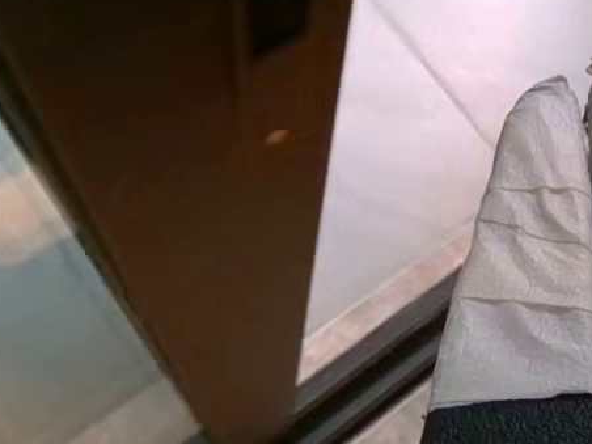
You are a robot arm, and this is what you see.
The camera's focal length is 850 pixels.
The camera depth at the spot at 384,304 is 4.1ft.
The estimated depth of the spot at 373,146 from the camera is 4.3ft.
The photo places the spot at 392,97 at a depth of 4.4ft.
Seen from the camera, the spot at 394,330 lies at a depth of 3.9ft.
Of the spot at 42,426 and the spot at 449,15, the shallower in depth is the spot at 42,426.
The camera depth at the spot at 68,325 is 4.0ft.
